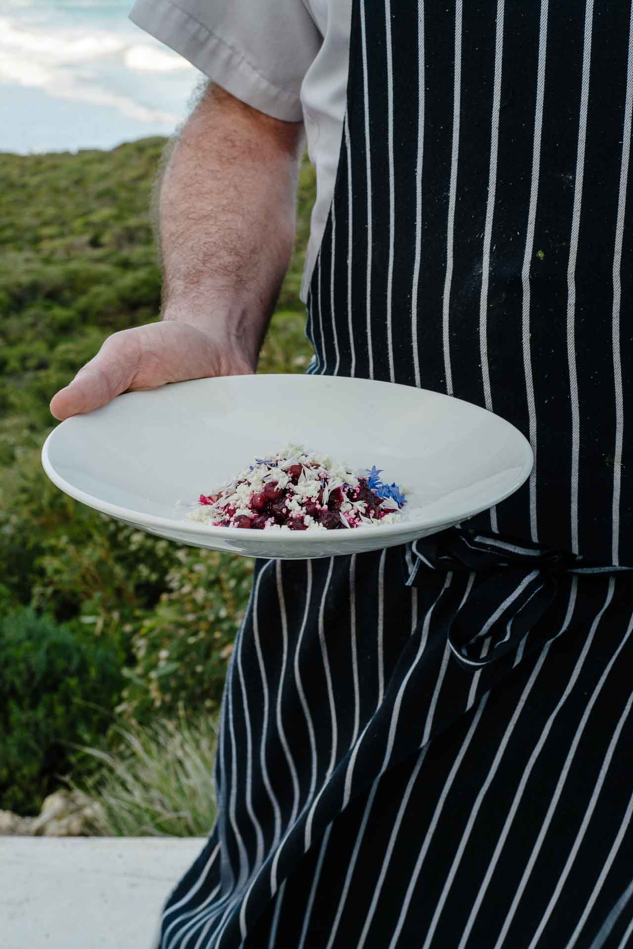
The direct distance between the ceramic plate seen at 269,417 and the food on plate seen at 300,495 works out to 9.1 cm.
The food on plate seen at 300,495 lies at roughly 76.0 cm from the camera.
